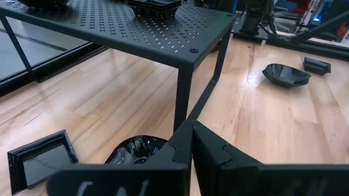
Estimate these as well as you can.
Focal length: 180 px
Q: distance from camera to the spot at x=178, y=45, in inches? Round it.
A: Roughly 8 inches.
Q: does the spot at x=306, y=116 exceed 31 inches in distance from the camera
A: No.
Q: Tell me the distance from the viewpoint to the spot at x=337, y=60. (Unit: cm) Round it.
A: Roughly 54 centimeters.
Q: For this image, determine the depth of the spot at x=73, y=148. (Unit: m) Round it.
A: Roughly 0.24 meters.
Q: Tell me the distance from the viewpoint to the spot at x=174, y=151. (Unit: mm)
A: Roughly 66 millimeters.
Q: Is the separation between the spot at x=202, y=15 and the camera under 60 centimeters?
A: Yes.
